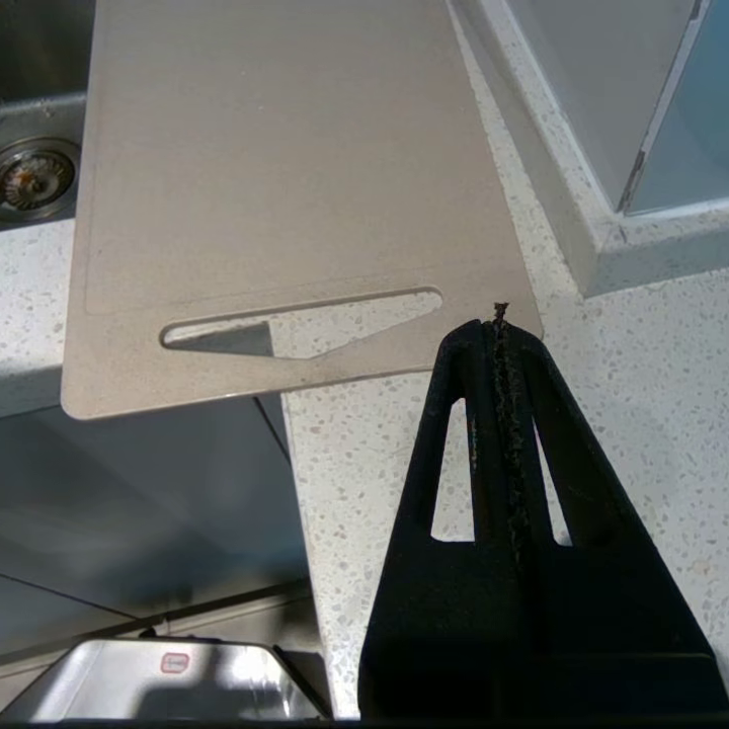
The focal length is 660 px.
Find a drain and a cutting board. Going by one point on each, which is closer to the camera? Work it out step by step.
Drain: pixel (23, 185), depth ≈ 66.1 cm
Cutting board: pixel (293, 190), depth ≈ 36.6 cm
Depths: 36.6 < 66.1
Closer to the camera: cutting board
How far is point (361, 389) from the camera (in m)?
0.31
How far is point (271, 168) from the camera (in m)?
0.38
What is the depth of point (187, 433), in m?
0.42
